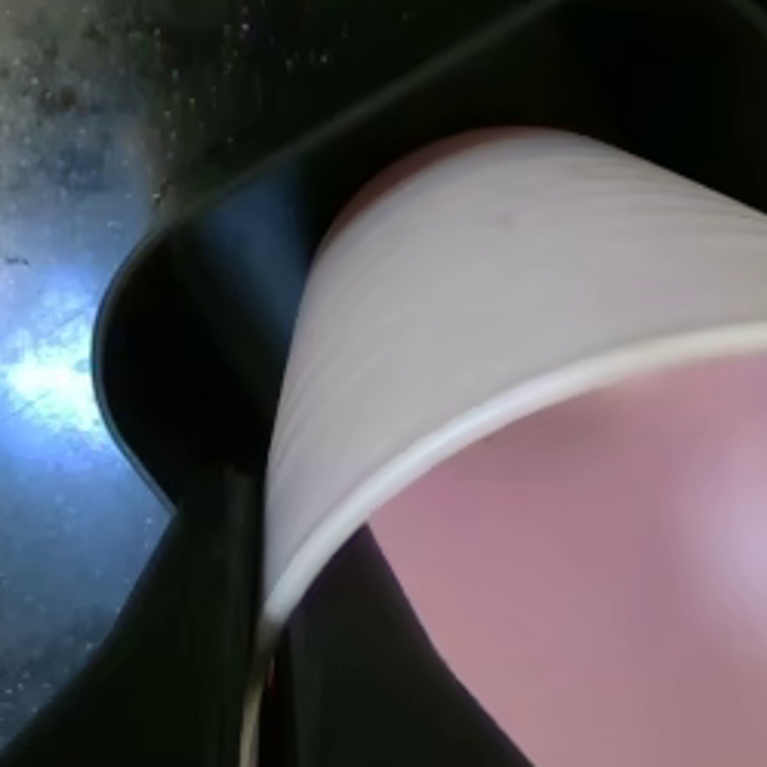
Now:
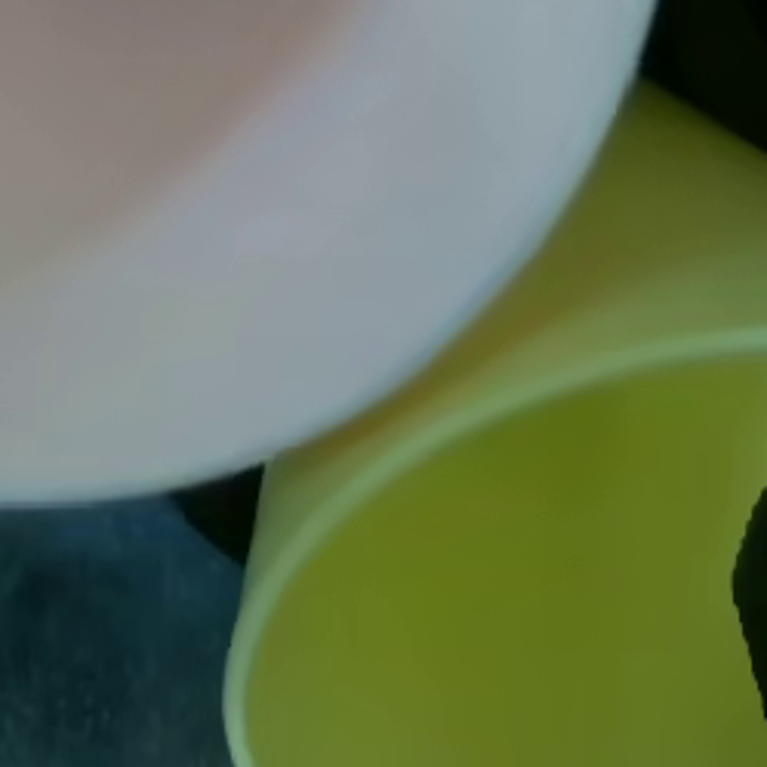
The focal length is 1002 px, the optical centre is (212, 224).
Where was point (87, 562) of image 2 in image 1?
out of view
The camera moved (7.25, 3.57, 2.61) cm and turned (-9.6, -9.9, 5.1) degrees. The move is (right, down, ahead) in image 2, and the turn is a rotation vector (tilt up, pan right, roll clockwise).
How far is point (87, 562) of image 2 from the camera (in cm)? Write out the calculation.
In image 1: out of view, so can't triangulate
Estimated depth ≈ 18.8 cm
